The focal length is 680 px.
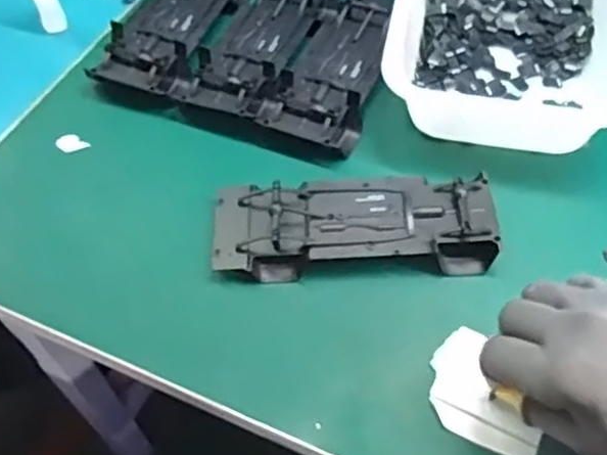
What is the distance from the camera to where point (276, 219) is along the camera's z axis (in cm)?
47.0

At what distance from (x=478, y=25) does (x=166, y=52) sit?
267 millimetres

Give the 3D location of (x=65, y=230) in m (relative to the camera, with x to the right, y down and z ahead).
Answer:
(-0.176, 0.003, 0.522)

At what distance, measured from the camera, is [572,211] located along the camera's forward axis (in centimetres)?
49.6

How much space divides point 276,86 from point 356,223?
144 millimetres

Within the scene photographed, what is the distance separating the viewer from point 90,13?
66.2 centimetres

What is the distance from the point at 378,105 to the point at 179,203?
0.181m

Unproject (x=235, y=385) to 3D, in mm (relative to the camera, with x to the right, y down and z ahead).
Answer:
(-42, 100, 426)

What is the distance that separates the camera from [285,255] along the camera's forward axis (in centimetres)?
46.7

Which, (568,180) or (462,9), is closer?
(568,180)

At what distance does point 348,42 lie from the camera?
0.581 metres

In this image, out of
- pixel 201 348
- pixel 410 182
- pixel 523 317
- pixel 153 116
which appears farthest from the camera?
pixel 153 116

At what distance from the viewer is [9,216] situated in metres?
0.525

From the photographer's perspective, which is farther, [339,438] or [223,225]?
[223,225]

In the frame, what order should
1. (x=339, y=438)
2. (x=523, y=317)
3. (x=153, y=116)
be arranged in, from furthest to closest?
(x=153, y=116)
(x=339, y=438)
(x=523, y=317)

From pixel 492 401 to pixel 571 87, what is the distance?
0.293 m

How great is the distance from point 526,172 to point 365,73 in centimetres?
15.2

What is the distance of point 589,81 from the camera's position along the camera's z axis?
0.561 metres

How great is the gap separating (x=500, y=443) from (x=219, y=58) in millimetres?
370

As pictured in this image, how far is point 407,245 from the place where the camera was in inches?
18.05

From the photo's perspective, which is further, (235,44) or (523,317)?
(235,44)

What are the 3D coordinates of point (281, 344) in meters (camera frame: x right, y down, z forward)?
(-0.014, 0.076, 0.441)

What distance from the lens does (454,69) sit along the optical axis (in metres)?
0.571
